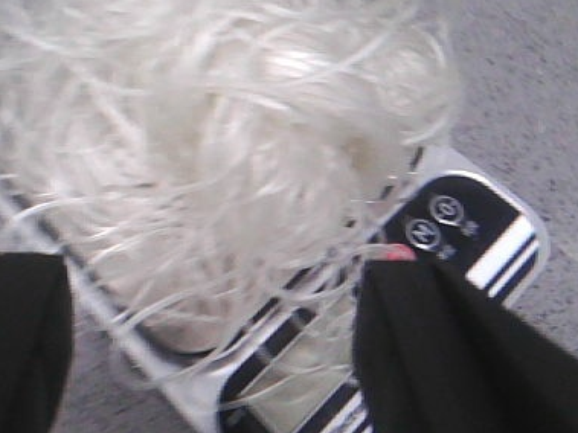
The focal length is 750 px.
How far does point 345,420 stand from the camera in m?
0.259

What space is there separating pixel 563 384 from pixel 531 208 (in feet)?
0.832

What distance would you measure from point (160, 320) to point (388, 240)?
0.091 metres

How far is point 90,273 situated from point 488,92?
0.198 m

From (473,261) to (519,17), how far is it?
148mm

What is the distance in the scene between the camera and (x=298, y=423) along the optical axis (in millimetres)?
256

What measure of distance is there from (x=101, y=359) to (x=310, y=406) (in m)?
0.079

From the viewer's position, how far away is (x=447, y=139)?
33.2 centimetres

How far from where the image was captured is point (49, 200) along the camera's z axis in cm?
26.8

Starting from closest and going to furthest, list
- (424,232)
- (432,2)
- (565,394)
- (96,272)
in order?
(565,394), (96,272), (424,232), (432,2)

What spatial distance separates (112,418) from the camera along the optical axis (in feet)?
0.883

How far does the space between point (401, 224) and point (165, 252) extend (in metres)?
0.091

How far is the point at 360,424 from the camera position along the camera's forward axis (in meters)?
0.259

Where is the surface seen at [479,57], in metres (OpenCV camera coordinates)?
(0.090, -0.076, 0.359)

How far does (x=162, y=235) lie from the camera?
26.4 cm

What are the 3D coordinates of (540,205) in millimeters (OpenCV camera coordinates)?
(104, -6, 326)

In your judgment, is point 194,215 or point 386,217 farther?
point 386,217

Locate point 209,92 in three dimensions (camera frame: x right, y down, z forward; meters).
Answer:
(-0.025, -0.039, 0.232)

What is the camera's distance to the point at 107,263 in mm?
258

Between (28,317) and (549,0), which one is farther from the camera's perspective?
(549,0)

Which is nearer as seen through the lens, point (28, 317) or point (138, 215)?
point (28, 317)

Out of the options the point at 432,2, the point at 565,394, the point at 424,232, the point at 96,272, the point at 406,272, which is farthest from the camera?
the point at 432,2

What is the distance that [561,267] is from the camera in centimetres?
31.4
